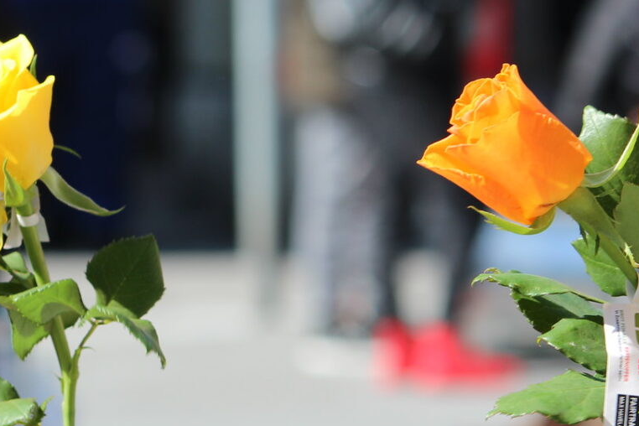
Seen from the camera, the orange rose at <508, 150> lies at a depth of 29.1 inches.
The camera is separated from point <610, 210> by 30.9 inches.
Point <604, 203> and the orange rose at <508, 150> are 2.5 inches apart.
Point <623, 387> is at a depth of 30.5 inches.
The camera's distance to point <604, 203> comes out to 31.0 inches.
The Euclidean distance from point <623, 387> to point <610, 210> measures 2.4 inches.
The depth at point <620, 350> is 30.3 inches.
